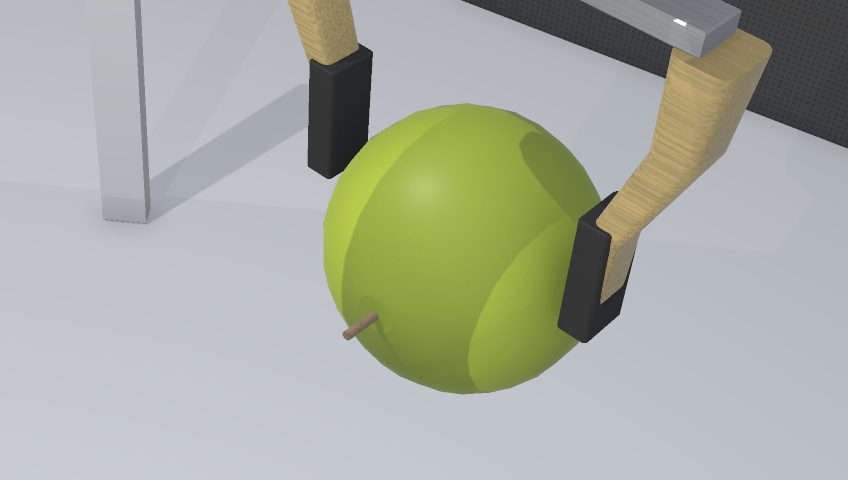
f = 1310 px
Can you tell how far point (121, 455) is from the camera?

About 1.59 m.

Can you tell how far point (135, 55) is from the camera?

About 1.74 m.

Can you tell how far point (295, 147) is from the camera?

About 2.10 m.

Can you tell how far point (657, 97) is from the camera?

About 2.32 m.

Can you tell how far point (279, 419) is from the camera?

About 1.66 m.

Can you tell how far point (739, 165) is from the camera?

About 2.18 m.

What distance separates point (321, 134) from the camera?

Approximately 0.34 m.

